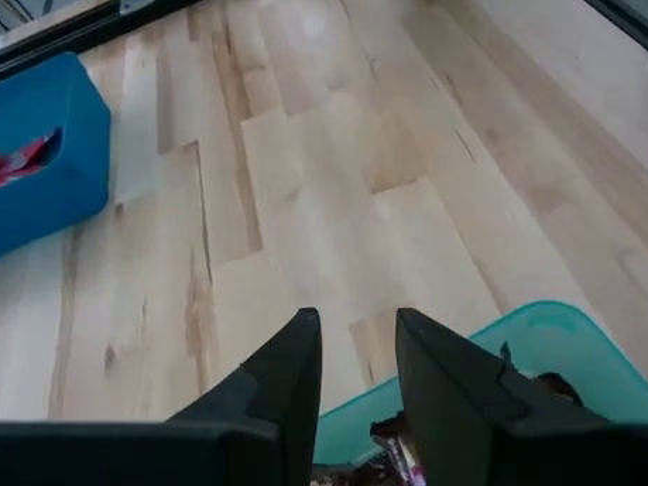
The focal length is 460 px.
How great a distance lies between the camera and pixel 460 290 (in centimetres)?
27.9

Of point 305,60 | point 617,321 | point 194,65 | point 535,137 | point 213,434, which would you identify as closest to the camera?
point 213,434

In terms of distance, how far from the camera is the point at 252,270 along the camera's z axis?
13.02 inches

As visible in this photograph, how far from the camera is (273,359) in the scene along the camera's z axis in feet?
0.252

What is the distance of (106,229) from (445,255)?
0.951 ft

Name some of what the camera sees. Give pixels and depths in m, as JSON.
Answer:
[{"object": "green bin", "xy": [561, 348], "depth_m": 0.200}]

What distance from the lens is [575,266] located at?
10.55 inches

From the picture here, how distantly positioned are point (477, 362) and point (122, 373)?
0.297 metres

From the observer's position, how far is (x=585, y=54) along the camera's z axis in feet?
1.173

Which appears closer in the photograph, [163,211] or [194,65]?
[163,211]

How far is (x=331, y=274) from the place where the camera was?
0.311 meters

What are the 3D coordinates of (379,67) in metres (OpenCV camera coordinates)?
(0.050, -0.161, 0.420)

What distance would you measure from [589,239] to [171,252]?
295 mm

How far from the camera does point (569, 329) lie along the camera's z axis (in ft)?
0.637

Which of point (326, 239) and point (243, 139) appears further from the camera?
point (243, 139)

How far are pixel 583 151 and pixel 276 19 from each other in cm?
36.5

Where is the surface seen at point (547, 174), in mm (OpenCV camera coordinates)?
(149, -46, 308)

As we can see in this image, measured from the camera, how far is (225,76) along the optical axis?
0.483 metres
